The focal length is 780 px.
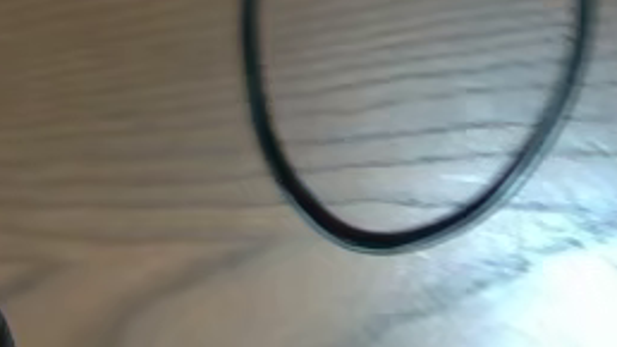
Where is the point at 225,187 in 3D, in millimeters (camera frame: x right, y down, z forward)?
(-25, 4, 244)

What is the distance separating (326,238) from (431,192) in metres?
0.04

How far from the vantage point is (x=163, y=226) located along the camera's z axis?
10.18 inches

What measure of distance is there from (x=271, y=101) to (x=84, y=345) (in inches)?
4.96

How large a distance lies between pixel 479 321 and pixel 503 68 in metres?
0.08

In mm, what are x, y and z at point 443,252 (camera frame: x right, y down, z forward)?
(39, 22, 223)

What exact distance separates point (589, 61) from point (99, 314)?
18.9 centimetres

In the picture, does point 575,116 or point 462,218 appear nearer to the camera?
point 575,116

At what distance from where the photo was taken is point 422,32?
20.0 cm

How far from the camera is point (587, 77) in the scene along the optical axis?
188 mm

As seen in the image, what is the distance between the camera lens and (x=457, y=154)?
210 millimetres

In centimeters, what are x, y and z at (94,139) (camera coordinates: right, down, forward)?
(-6.8, -1.1, 25.6)

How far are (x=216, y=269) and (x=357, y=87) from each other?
0.267 feet

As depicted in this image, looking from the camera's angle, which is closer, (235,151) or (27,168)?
(235,151)

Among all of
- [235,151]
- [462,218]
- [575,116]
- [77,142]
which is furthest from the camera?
[77,142]

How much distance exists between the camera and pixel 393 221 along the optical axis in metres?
0.23

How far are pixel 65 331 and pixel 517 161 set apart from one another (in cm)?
17.8

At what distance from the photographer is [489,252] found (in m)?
0.22

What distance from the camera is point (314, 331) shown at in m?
0.25

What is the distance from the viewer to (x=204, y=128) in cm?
23.8

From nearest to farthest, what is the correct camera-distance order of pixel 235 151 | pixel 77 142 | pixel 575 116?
pixel 575 116 < pixel 235 151 < pixel 77 142

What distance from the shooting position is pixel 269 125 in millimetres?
229

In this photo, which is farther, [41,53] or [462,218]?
[41,53]
